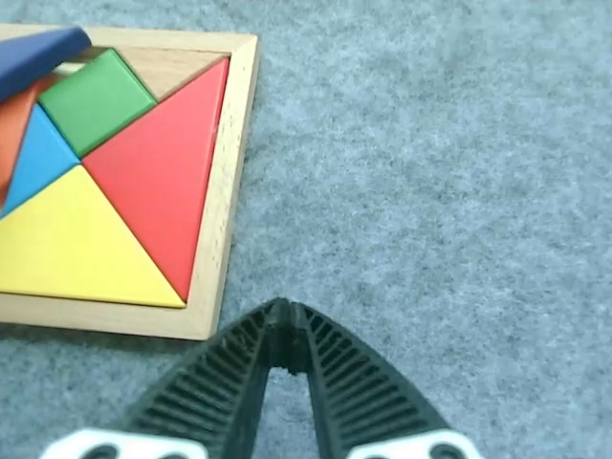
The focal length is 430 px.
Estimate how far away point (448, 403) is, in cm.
13.9
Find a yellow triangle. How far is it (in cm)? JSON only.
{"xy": [67, 244], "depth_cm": 14.9}
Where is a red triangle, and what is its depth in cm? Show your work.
Position in the image: (151, 169)
Opposite edges: (85, 157), (207, 179)
Apparent span = √((207 - 85)² + (179 - 157)²) = 124 px
Actual span ≈ 4.6 cm
Distance from the camera = focal length × actual span / apparent span = 430 × 4.6 / 124 = 16.0 cm
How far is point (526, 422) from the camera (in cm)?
13.6
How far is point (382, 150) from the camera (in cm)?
16.5
